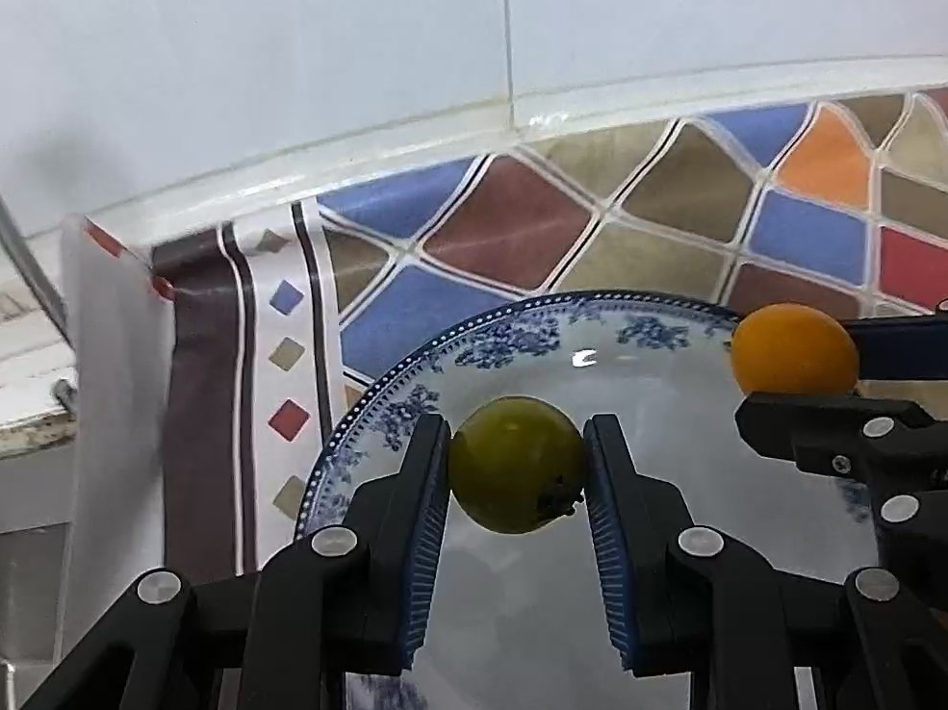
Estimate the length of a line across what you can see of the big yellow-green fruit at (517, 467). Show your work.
Actual span ≈ 2.7 cm
Edge pixels: (517, 396), (517, 533)
Apparent span = 533 - 396 = 137 px
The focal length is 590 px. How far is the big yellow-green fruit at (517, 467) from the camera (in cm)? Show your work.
Distance = focal length × actual span / apparent span = 590 × 2.7 / 137 = 11.6 cm
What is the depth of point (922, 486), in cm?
9.3
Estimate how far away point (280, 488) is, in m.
0.20
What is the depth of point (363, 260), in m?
0.29
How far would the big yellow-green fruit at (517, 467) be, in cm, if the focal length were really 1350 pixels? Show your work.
Distance = focal length × actual span / apparent span = 1350 × 2.7 / 137 = 26.6 cm
